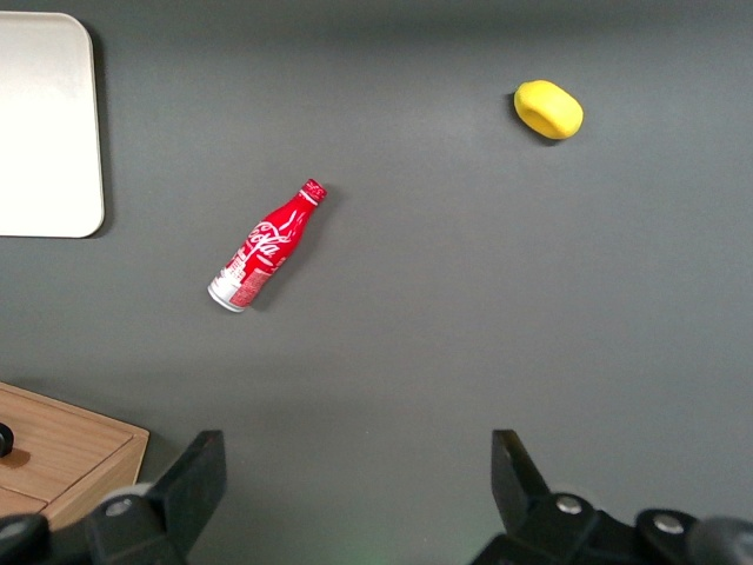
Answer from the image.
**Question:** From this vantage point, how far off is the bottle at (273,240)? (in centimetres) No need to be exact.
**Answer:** 54

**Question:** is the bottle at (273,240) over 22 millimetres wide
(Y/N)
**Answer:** Y

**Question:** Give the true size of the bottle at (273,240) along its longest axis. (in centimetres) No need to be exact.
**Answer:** 19

